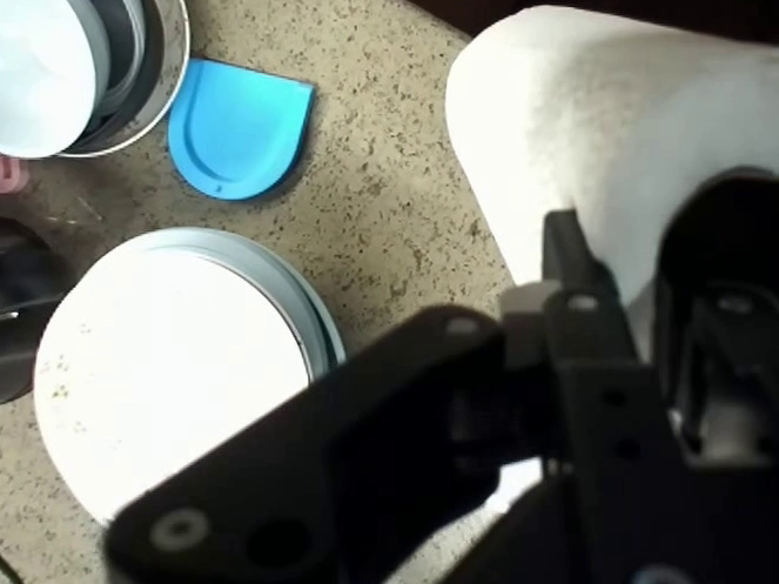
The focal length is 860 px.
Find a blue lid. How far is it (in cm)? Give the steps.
Location: (241, 111)
Edge pixels: (169, 118), (298, 149)
Size in pixels = √((298 - 169)² + (149 - 118)²) = 133 px
Actual size ≈ 10.8 cm
Depth = focal length · actual size / size in pixels = 860 · 10.8 / 133 = 69.8 cm
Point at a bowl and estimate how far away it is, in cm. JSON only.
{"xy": [0, 42], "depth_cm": 62.9}
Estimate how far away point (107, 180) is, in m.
0.69
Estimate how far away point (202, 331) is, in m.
0.53
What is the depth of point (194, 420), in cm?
53.3
